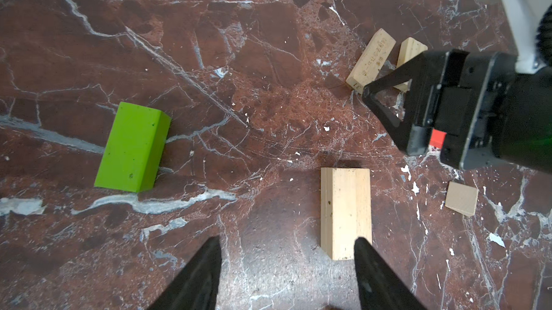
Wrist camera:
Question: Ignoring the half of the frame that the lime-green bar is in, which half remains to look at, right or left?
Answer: Right

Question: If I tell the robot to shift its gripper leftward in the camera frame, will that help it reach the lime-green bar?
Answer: Yes

